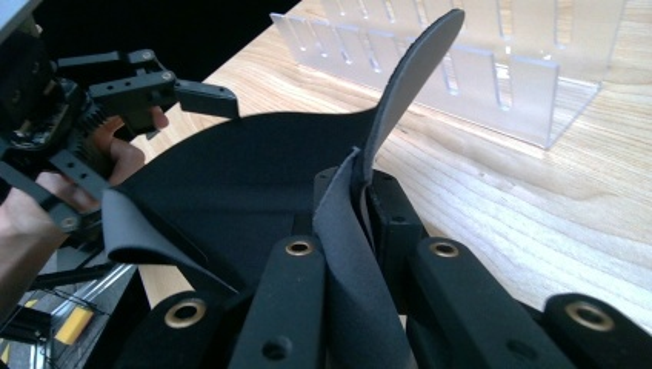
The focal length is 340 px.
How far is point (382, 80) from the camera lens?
11.88 inches

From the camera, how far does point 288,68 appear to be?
0.412m

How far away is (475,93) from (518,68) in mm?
41

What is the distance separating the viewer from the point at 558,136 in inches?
8.51

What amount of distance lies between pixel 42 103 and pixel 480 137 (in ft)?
0.905

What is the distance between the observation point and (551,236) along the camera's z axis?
0.185 metres

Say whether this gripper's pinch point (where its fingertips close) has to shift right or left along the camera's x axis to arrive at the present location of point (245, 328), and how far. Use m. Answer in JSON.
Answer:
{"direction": "left", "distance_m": 0.022}

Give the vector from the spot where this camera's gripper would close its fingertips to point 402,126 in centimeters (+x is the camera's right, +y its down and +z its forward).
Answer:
(5.5, -5.4, 16.4)

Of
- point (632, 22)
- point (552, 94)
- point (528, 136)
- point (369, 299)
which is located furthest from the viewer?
point (632, 22)

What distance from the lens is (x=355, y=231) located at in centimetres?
8.1

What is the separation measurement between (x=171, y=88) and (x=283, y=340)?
19.4 cm

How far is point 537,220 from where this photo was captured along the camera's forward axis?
0.193m

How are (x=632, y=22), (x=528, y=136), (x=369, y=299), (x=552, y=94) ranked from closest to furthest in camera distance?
1. (x=369, y=299)
2. (x=552, y=94)
3. (x=528, y=136)
4. (x=632, y=22)

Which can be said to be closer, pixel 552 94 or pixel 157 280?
pixel 552 94

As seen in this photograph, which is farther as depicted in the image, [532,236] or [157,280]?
[157,280]

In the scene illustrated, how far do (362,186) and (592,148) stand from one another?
18.9 centimetres

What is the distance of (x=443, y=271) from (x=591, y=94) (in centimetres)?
23.6

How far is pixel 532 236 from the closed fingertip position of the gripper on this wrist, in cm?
13.5

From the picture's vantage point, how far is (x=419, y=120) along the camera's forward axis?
274 mm

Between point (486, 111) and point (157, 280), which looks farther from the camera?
point (157, 280)

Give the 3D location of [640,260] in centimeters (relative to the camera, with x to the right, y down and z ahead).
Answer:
(15.5, 3.8, 16.3)

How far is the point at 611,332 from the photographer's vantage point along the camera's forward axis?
0.171ft

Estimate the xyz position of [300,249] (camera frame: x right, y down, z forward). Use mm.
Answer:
(-6, 15, 78)

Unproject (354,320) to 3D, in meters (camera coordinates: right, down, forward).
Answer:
(0.006, 0.027, 0.065)

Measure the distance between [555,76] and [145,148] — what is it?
446mm

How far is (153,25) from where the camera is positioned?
2.220ft

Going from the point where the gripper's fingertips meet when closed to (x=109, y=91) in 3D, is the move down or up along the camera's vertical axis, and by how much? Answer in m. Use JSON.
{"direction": "up", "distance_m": 0.060}
